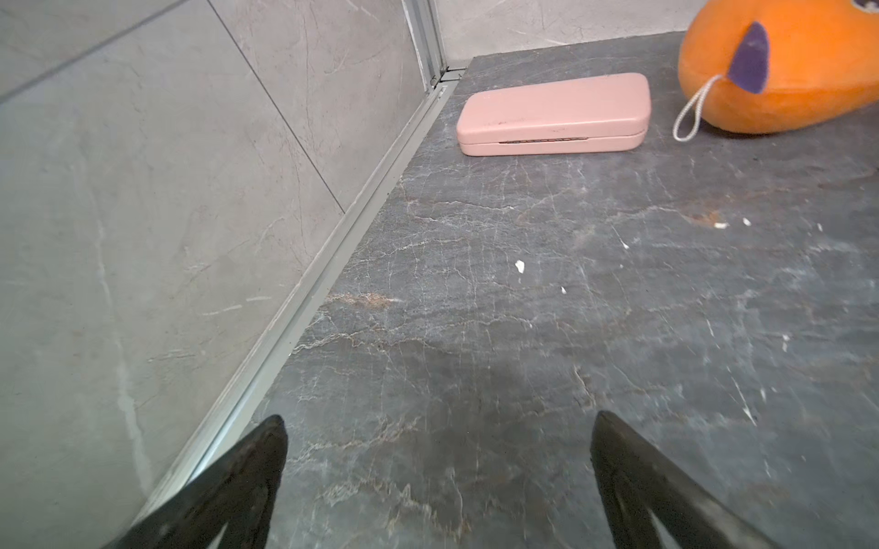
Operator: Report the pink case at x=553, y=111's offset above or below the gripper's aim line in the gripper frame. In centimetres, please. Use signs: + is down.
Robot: -7.8
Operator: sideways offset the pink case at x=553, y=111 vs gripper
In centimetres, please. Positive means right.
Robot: 10.0
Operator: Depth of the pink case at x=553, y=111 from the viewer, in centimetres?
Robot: 26.4
